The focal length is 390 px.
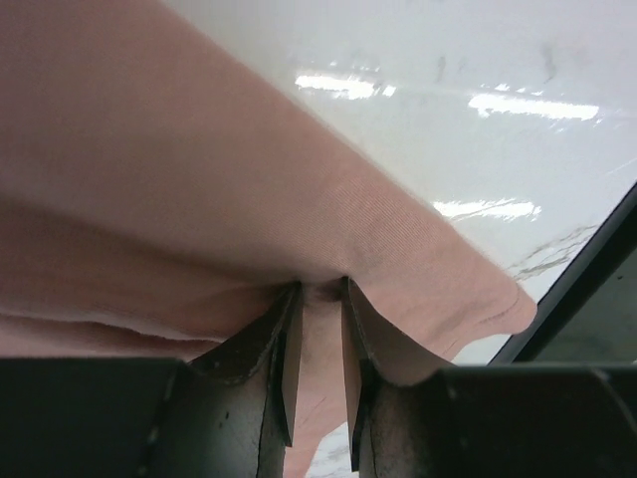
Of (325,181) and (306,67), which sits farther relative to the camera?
(325,181)

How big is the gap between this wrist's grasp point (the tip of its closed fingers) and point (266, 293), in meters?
0.020

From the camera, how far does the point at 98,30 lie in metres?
0.086

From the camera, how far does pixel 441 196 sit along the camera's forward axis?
0.142 m

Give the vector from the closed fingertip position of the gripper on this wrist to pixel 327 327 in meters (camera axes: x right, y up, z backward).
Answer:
(0.003, -0.019, -0.018)

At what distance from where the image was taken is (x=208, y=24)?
88mm

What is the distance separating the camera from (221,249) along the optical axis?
0.129 meters

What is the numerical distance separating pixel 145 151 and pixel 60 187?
25 millimetres

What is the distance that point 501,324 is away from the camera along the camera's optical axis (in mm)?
209

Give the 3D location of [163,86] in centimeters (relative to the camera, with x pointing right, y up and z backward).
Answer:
(-4.0, 3.8, -9.6)

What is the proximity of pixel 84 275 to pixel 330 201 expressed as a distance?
8.3 centimetres

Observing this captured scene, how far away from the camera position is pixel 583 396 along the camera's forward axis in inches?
1.26

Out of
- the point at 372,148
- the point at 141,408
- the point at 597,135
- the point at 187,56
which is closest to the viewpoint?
the point at 141,408

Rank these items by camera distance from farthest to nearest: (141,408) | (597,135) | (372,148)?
(597,135), (372,148), (141,408)

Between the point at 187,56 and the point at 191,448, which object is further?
the point at 187,56

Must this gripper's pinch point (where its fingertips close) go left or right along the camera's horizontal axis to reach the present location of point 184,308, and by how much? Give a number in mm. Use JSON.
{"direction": "left", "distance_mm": 49}

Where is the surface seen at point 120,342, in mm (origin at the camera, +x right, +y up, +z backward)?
(-79, -39, -150)

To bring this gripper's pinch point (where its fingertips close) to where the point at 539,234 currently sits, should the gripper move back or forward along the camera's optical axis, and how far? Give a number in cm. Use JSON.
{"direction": "forward", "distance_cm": 2.4}

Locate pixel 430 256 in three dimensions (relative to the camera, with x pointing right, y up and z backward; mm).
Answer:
(42, -6, -154)

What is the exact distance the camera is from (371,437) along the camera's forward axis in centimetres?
7.9

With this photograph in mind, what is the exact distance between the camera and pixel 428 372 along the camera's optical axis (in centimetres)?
7.0

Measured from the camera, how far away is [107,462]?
0.098 feet

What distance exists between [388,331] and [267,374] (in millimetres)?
32

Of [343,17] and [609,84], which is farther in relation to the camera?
[609,84]

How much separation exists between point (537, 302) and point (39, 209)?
0.230 m

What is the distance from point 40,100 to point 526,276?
0.203 m
